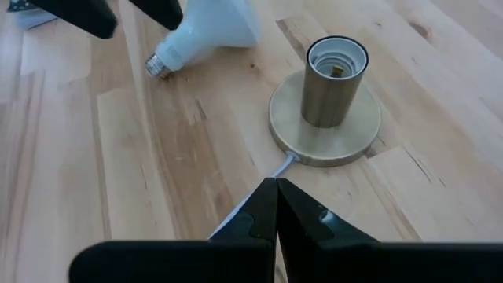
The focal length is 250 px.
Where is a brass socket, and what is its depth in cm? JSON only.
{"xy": [338, 55], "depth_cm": 18.0}
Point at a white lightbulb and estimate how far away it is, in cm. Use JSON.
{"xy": [218, 23], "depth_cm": 23.7}
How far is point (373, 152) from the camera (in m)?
0.214
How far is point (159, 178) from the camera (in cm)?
22.1
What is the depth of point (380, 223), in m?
0.188
